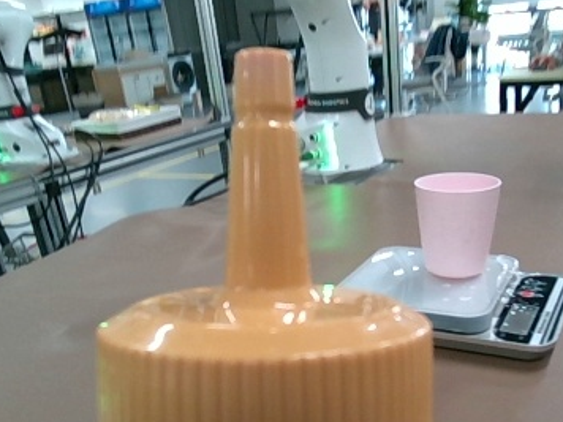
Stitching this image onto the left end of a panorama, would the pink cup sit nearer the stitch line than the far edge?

Yes.

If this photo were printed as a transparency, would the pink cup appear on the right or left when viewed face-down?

Left.

